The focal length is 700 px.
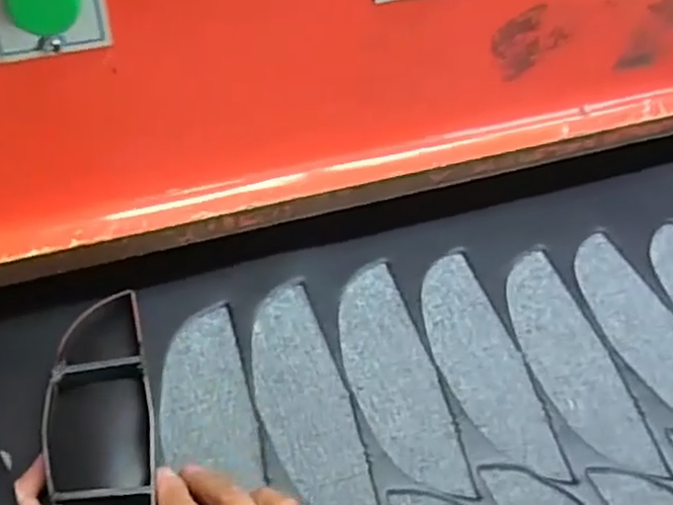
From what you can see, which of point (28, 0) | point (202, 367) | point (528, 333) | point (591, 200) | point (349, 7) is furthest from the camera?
point (591, 200)

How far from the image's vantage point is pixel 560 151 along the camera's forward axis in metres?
0.559

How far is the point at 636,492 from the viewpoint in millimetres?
450

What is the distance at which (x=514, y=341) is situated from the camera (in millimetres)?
509

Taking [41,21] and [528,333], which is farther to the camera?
[528,333]

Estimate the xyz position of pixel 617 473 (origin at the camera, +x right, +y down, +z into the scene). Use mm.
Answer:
(174, 140, 455)

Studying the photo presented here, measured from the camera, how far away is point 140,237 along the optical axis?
17.79 inches

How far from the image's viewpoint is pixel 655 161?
0.618 m

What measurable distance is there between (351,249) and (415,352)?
99mm

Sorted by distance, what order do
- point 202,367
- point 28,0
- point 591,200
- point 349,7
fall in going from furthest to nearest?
point 591,200 > point 202,367 > point 349,7 > point 28,0

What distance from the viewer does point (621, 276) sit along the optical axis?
56.0 centimetres

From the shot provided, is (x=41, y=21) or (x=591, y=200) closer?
(x=41, y=21)

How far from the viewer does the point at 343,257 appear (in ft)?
1.769

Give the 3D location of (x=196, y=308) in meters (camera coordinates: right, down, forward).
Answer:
(-0.102, 0.041, 0.493)

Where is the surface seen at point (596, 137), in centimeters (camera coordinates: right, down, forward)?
(19.8, -8.8, 56.6)

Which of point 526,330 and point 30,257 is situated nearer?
point 30,257

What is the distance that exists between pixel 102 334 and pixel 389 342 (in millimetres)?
198

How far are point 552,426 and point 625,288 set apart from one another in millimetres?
142

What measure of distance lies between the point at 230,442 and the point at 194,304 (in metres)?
0.109

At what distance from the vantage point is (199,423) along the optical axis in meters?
0.439

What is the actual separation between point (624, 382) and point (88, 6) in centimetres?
41.4

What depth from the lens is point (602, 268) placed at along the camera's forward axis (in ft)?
1.844

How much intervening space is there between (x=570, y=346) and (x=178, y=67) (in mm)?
330
